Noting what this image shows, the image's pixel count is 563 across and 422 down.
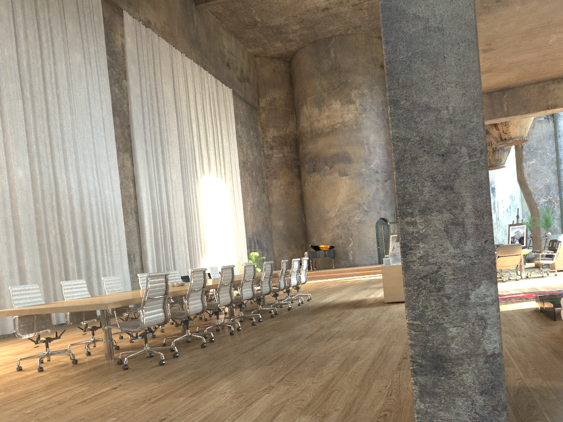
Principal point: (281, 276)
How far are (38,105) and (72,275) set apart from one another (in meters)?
3.85

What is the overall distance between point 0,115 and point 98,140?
289 centimetres

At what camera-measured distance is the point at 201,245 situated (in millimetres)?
17338

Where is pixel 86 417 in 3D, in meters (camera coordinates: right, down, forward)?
(-1.46, 1.05, 3.60)

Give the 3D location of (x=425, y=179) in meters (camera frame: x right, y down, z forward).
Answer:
(0.72, -0.48, 2.43)

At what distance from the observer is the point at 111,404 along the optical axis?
154 inches

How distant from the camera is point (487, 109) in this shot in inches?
366

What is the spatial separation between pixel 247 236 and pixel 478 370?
65.3ft

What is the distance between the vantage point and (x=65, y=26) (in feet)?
38.3

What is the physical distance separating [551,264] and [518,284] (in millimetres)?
3788

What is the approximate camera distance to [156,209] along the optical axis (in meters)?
14.7

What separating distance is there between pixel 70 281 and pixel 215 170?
508 inches

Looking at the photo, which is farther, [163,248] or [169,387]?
[163,248]

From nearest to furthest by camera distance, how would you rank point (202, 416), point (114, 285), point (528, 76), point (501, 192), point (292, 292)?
1. point (202, 416)
2. point (114, 285)
3. point (528, 76)
4. point (292, 292)
5. point (501, 192)

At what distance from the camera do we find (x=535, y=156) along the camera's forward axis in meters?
14.8

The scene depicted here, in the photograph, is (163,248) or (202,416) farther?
(163,248)

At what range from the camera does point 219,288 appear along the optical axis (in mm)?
7015

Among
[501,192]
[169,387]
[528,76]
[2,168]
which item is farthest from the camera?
[501,192]

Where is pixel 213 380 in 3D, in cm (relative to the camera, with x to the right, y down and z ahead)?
(-62, 95, 438)

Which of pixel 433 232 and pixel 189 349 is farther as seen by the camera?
pixel 189 349

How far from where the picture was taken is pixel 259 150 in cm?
2451

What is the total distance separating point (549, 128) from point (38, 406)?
15.7 meters

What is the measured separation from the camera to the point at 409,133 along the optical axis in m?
2.44
